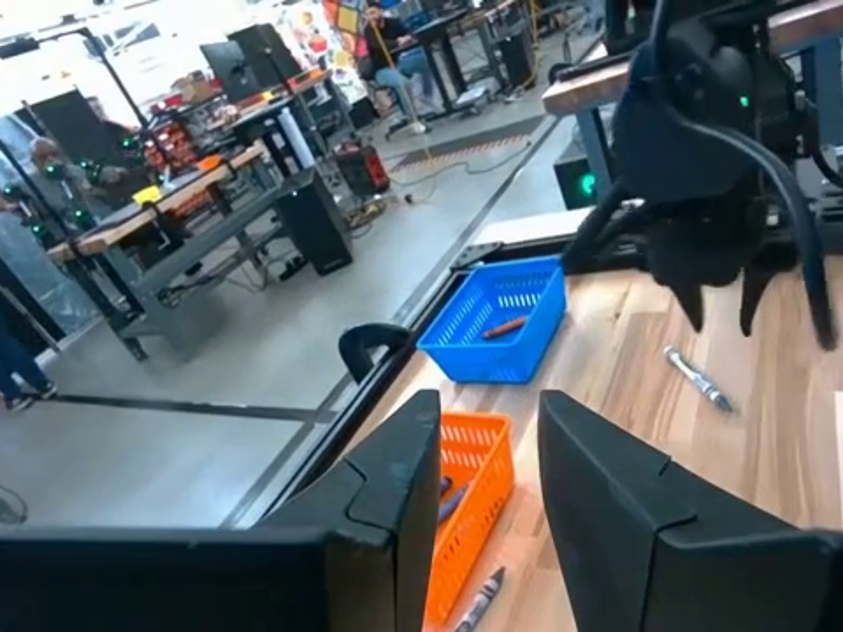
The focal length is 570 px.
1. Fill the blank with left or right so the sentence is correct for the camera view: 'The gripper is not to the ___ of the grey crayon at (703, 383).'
right
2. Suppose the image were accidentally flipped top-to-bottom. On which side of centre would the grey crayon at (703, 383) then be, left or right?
right
